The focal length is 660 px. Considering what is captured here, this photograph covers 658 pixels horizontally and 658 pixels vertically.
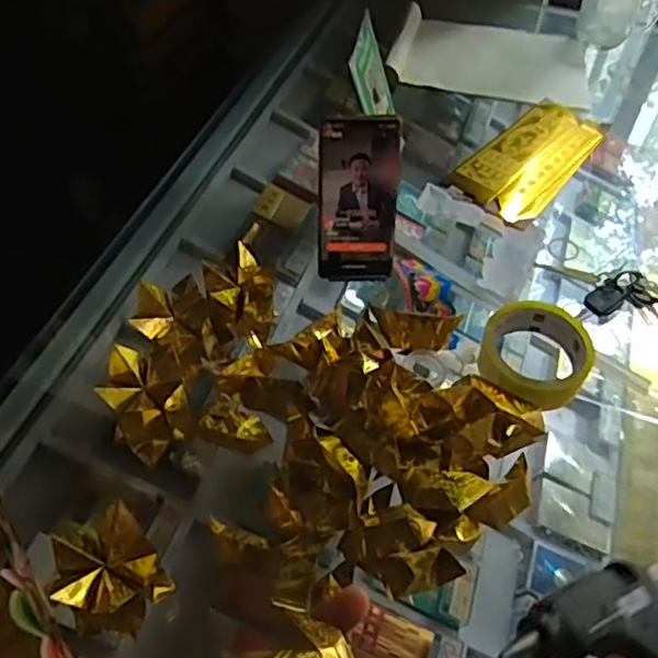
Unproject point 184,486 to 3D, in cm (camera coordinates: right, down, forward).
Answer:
(-13.0, 14.2, 59.7)

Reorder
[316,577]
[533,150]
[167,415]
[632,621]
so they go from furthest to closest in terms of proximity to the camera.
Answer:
[533,150] → [167,415] → [316,577] → [632,621]

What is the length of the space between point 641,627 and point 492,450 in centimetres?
21.3

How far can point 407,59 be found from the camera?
915 mm

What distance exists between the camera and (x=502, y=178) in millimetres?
771

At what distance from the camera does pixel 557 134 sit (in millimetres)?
820

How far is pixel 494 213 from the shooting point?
73.9 cm

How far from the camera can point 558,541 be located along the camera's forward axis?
68.1 centimetres

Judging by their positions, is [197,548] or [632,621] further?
[197,548]

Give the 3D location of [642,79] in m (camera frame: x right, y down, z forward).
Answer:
(0.524, -0.417, 1.106)

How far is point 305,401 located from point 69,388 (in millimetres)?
231

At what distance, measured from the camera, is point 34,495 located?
1.818 ft

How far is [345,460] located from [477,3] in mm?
846

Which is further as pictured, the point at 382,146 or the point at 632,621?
the point at 382,146

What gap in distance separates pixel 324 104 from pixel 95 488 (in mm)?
614

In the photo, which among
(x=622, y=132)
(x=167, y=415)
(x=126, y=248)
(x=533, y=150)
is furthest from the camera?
(x=622, y=132)

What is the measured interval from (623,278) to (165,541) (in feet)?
1.648

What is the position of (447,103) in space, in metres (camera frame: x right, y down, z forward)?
(0.186, -0.352, 1.032)

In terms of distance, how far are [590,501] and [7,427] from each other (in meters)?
0.586

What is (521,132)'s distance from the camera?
0.824 meters

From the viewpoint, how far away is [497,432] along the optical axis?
1.729 feet

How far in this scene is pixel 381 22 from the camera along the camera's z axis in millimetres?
1078

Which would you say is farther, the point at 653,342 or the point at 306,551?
the point at 653,342
